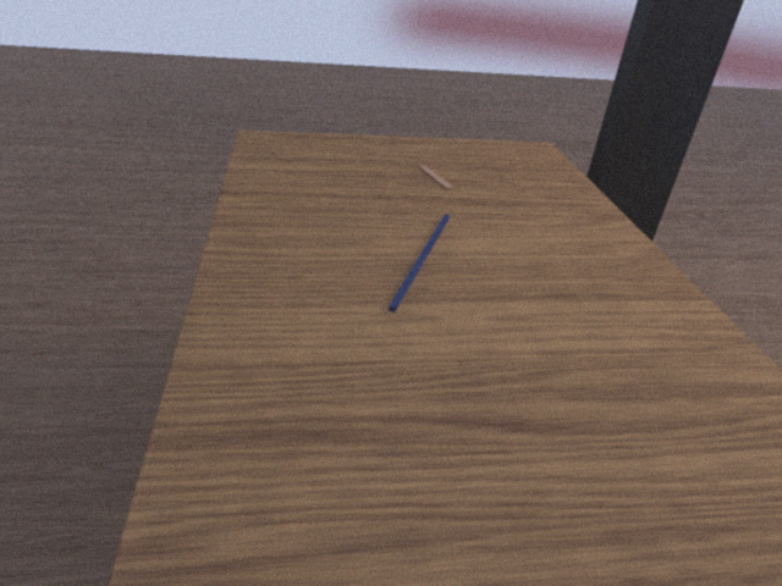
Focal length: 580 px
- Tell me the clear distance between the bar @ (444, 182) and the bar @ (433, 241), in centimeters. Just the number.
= 11.6
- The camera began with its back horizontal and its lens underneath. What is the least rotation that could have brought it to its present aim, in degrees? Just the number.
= 56
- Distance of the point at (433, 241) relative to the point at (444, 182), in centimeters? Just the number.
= 24.1
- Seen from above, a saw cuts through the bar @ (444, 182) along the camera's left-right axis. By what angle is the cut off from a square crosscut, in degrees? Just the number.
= 29
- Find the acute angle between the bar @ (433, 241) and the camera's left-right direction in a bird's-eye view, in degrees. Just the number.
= 72
